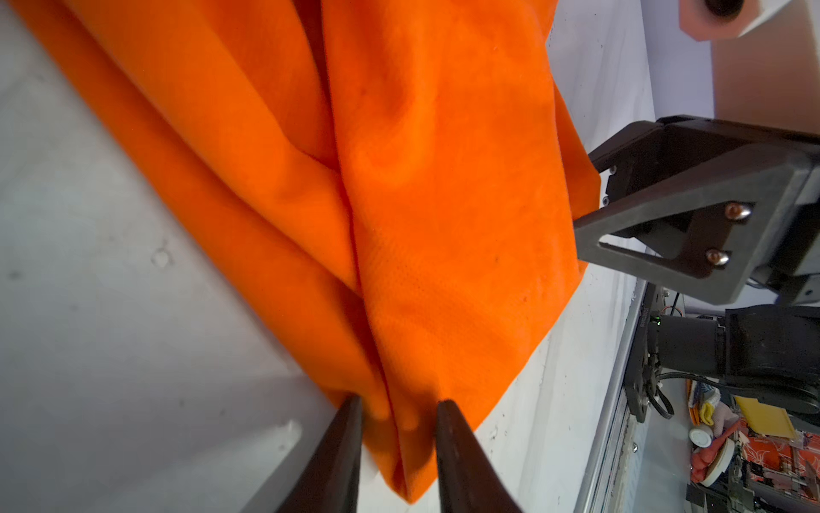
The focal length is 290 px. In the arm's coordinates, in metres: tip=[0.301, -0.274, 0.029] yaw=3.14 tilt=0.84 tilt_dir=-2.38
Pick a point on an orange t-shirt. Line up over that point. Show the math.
Orange t-shirt: at (354, 141)
Where the gripper would land: (404, 415)
Error right in the image ≈ -0.026 m
Error up in the image ≈ 0.076 m
Image right, in the arm's axes = (cos(yaw), sin(yaw)) = (cos(3.14), sin(3.14)) = (-1.000, 0.002)
Image up, in the arm's axes = (-sin(yaw), cos(yaw)) = (-0.002, -1.000)
Move = error right · image right + error up · image up = -0.026 · (-1.000, 0.002) + 0.076 · (-0.002, -1.000) = (0.026, -0.076) m
Target = tip + move = (0.301, -0.274) + (0.026, -0.076) = (0.327, -0.350) m
Distance to move = √(0.026² + (-0.076)²) = 0.080 m
Lined up before the move (within 0.02 m)? 0.080 ≥ 0.02, so no
